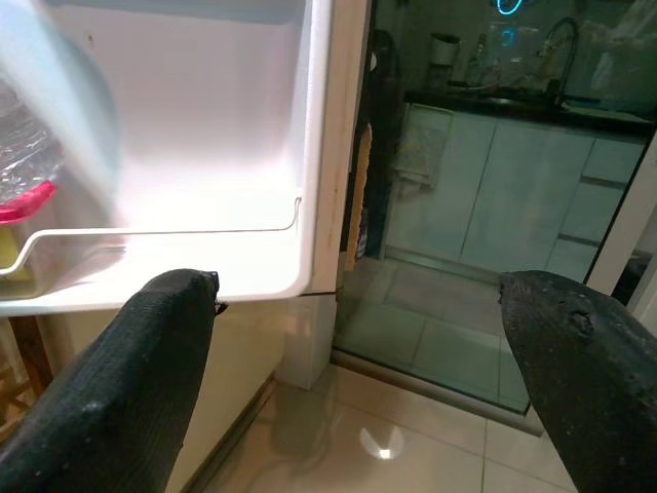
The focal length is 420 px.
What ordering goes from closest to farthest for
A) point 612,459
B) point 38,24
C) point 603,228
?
point 612,459
point 38,24
point 603,228

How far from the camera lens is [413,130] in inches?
38.79

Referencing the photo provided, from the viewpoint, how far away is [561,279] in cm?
8.3

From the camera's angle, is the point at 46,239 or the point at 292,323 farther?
the point at 292,323

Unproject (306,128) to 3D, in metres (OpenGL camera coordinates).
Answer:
(-0.018, 0.087, -0.311)

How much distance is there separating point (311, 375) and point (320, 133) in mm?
869

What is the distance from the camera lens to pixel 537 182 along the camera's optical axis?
0.92 metres

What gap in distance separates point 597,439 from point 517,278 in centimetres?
3.4

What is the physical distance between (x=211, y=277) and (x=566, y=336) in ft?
0.24

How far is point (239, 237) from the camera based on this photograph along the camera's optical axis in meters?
0.35

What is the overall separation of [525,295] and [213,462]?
96.0cm

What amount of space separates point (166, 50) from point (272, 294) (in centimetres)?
19.7

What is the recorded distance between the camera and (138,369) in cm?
6.1

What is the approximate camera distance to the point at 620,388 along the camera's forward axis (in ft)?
0.20

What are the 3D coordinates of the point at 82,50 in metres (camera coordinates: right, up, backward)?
(-0.170, 0.132, -0.280)

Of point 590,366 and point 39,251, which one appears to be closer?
point 590,366

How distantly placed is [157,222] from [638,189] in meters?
0.91

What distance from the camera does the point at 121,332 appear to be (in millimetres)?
66

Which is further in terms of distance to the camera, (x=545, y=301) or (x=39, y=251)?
(x=39, y=251)

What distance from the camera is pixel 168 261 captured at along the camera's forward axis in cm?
32.5

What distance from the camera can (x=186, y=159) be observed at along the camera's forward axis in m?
0.33

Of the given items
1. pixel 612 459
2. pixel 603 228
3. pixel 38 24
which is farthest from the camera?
pixel 603 228

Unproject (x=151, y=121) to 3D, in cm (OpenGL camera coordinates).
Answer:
(-13.6, 9.3, -31.2)
